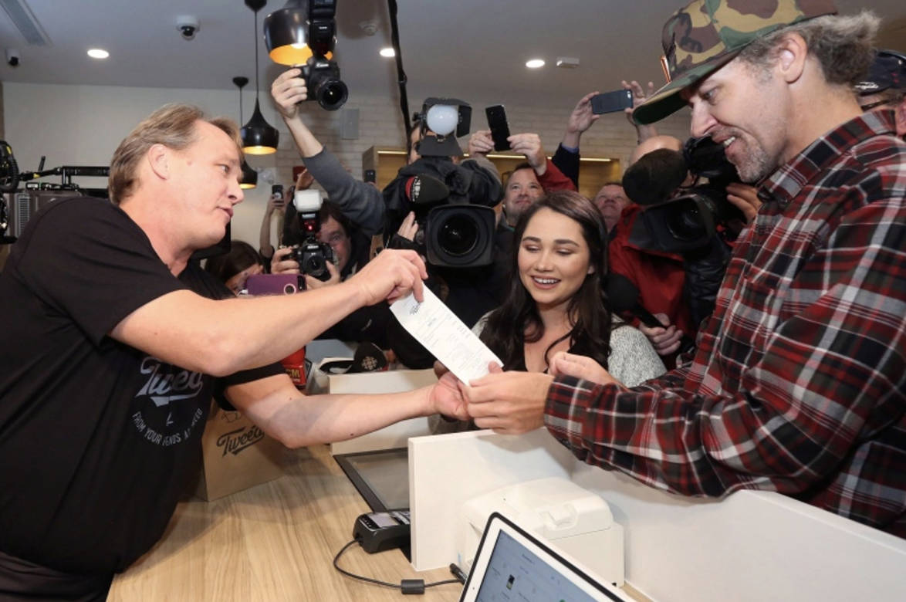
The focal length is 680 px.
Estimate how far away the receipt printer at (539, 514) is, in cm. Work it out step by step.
Edges: (461, 516), (624, 536)
Physical size: about 26.1 cm
Size in pixels = sqrt((624 - 461)^2 + (536 - 516)^2) = 164 px
Distance = focal length * physical size / size in pixels = 680 * 26.1 / 164 = 108.2 cm
